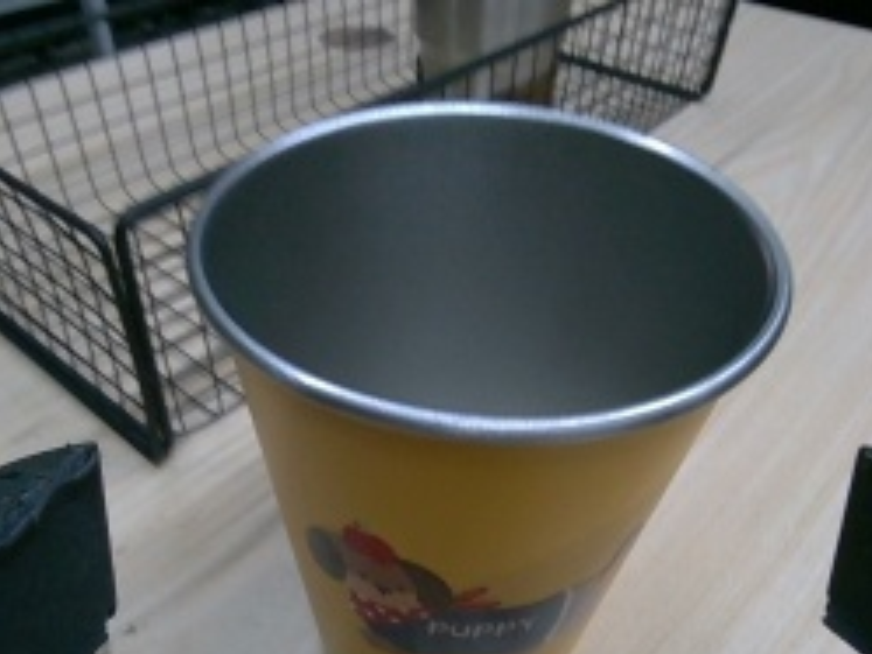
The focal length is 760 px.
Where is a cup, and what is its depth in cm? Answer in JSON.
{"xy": [492, 281], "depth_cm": 16.0}
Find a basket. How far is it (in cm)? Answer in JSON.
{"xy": [50, 166], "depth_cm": 36.2}
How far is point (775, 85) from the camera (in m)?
0.437
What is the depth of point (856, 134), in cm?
39.4
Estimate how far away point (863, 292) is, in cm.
29.5
